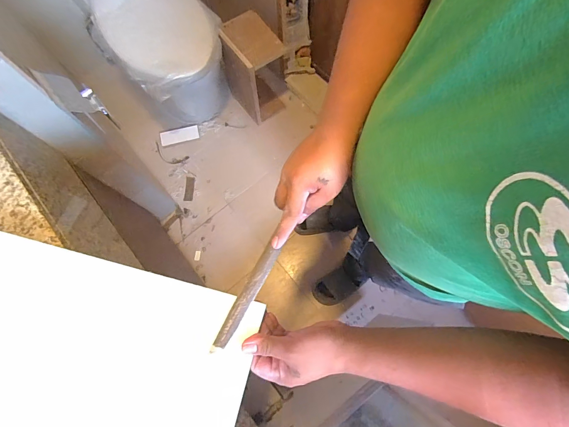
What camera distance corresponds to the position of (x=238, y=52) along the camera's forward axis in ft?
3.654

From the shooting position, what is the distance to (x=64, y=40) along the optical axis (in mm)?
1368

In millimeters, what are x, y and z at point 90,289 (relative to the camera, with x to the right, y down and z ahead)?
(-255, 100, 406)

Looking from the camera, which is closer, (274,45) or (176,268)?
(274,45)

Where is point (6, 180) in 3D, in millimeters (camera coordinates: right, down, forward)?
(-434, -51, 482)

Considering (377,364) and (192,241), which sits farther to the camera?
(192,241)

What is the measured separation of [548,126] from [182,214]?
135.9 centimetres

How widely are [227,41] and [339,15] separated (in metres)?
0.488

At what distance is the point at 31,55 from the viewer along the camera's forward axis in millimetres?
1274

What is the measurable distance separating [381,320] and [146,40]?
4.349 feet

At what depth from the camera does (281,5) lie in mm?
1153

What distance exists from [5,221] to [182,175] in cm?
99.4

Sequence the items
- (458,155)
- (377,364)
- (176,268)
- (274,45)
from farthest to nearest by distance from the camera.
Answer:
(176,268), (274,45), (377,364), (458,155)

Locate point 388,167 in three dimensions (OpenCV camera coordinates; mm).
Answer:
(100, -45, 296)

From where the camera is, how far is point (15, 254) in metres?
0.418

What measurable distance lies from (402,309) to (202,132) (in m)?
1.190

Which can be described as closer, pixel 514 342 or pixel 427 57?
pixel 427 57

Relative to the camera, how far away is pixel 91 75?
1470 millimetres

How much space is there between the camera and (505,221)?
0.202m

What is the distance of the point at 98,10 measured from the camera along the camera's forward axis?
3.685 feet

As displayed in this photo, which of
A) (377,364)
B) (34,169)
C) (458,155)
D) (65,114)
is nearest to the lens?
(458,155)

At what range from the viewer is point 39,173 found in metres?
0.576

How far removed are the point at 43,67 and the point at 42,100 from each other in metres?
0.933
